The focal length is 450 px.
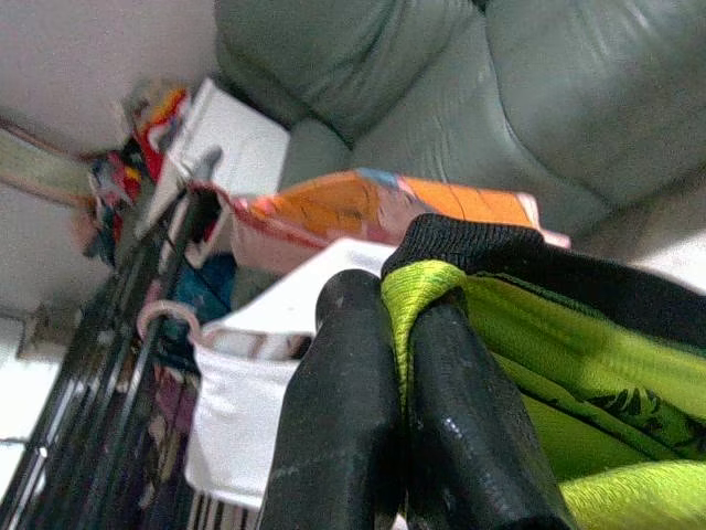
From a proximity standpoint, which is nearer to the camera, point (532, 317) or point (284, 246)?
point (532, 317)

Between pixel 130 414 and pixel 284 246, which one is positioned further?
pixel 284 246

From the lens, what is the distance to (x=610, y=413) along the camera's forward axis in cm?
11.4

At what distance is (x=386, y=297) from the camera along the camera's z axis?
7.7 centimetres

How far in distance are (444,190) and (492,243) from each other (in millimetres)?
576

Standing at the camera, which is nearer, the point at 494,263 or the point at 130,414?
the point at 494,263

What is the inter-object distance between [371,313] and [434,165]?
90.1 centimetres

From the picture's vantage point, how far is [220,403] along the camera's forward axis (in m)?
0.583

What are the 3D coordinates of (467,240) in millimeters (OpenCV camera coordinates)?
(21, -5, 86)

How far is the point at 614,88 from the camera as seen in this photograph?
2.157 ft

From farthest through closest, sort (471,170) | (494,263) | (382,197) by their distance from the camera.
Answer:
(471,170) > (382,197) > (494,263)

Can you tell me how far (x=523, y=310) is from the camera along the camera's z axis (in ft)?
0.336

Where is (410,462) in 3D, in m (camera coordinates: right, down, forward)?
(0.008, 0.027, 0.062)

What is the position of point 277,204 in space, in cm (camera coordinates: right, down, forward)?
(-11.6, -8.7, 66.1)

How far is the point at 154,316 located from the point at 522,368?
49.3cm

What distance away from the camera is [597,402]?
4.44 inches

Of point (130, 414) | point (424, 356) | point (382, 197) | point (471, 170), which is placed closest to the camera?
point (424, 356)

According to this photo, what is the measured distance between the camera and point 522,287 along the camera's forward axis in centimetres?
9.9

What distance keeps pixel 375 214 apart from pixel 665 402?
1.864 ft

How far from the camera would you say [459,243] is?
3.34 inches

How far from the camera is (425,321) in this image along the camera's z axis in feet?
0.228

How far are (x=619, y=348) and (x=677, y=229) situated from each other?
3.110 ft

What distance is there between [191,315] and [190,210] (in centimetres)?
16.2
